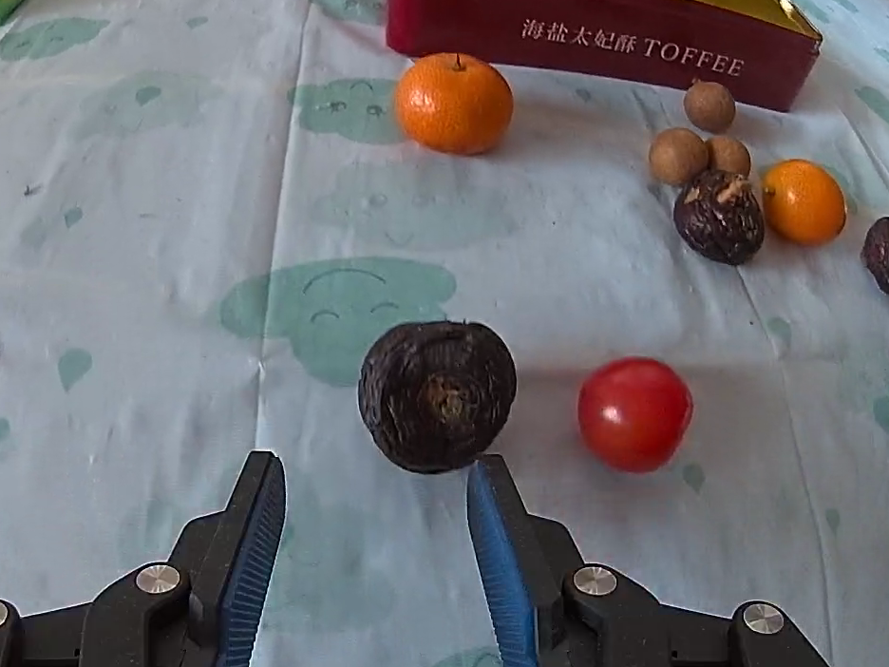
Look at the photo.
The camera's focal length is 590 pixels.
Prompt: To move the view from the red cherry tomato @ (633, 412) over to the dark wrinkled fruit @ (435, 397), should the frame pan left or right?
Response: left

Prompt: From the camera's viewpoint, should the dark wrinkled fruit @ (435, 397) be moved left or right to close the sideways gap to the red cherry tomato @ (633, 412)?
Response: right

